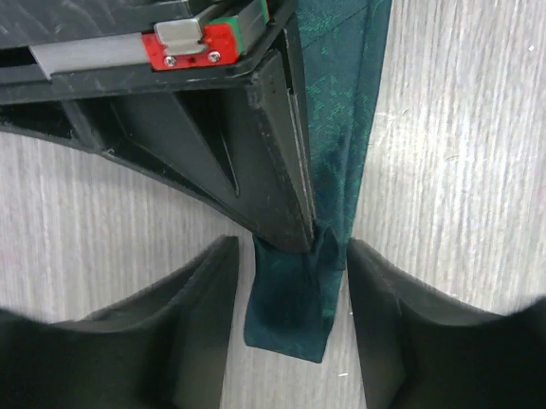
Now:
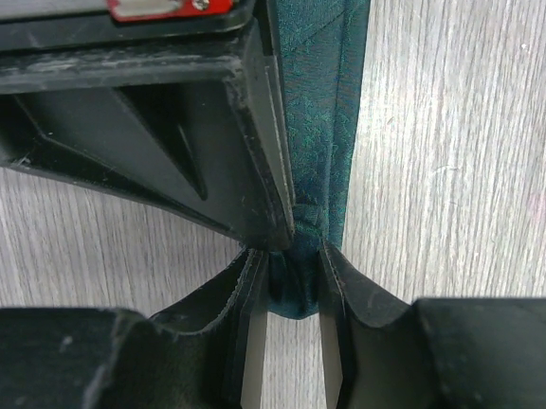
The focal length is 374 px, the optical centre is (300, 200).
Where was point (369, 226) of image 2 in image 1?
[383, 209]
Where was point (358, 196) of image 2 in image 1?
[374, 180]
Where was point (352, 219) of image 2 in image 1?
[368, 201]
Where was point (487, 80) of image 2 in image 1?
[497, 78]
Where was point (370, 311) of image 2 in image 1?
on the gripper
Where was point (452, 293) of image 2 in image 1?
[465, 281]
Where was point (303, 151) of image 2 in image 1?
[325, 134]
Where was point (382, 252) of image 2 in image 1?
[395, 235]
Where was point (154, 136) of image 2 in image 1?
moved
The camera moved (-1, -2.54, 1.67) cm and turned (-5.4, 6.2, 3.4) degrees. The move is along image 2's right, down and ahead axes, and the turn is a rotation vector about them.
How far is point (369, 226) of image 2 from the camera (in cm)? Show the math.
In image 1: (383, 209)
Lens distortion: small
Without the rotation = (383, 209) rotated by (5.4, -6.2, -3.4) degrees = (341, 170)
Parallax in y = 170 - 226 = -56 px
Pixels from centre = 170 - 200 = -30 px
Depth = (focal length * move down - pixels from centre * move ahead) / parallax = (374 * (-2.54) - (-30) * 1.67) / (-56) = (-949.96 - (-50.1)) / (-56) = -899.86 / (-56) = 16.1 cm
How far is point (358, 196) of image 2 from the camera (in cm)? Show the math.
In image 1: (374, 180)
Lens distortion: small
Without the rotation = (374, 180) rotated by (5.4, -6.2, -3.4) degrees = (331, 142)
Parallax in y = 142 - 196 = -54 px
Pixels from centre = 142 - 200 = -58 px
Depth = (focal length * move down - pixels from centre * move ahead) / parallax = (374 * (-2.54) - (-58) * 1.67) / (-54) = (-949.96 - (-96.86)) / (-54) = -853.1 / (-54) = 15.8 cm
